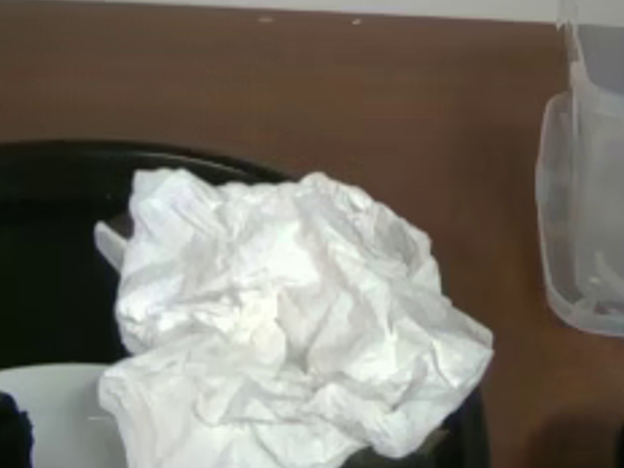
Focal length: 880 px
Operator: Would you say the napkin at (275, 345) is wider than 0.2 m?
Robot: no
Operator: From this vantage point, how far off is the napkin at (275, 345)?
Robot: approximately 27.8 cm
